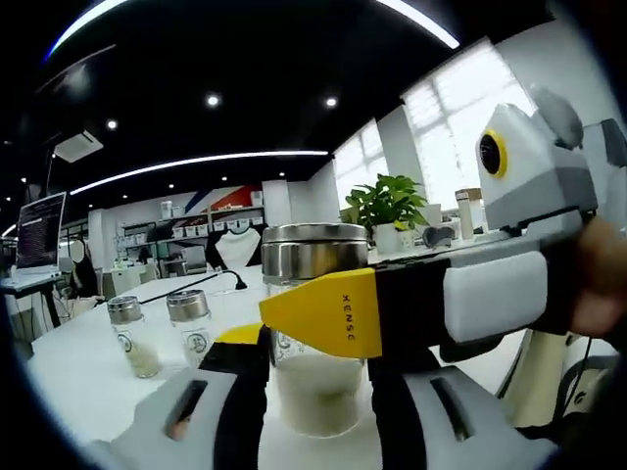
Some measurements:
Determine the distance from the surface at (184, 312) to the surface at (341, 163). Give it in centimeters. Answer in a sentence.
The surface at (341, 163) lies at a distance from the surface at (184, 312) of about 442.4 centimeters.
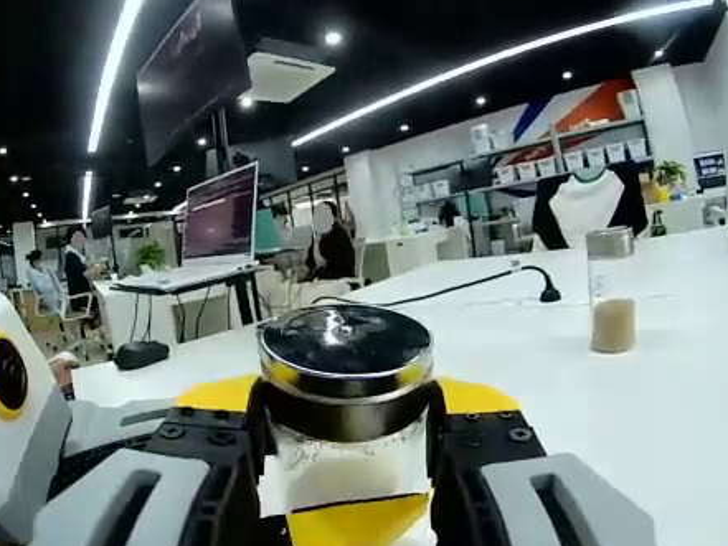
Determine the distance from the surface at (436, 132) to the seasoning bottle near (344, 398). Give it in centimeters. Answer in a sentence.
The seasoning bottle near (344, 398) lies at a distance from the surface at (436, 132) of about 621.4 centimeters.
